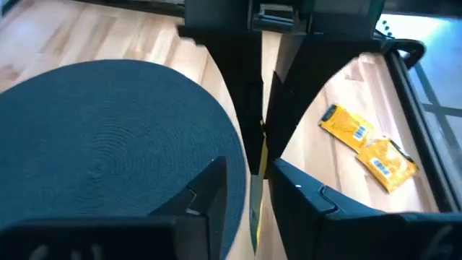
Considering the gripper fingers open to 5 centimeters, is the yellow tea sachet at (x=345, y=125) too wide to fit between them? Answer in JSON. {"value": true}
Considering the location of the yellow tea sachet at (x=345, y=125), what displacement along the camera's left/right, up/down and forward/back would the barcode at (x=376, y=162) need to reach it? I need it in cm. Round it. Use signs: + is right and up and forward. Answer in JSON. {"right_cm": -3, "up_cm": 5, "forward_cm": 3}
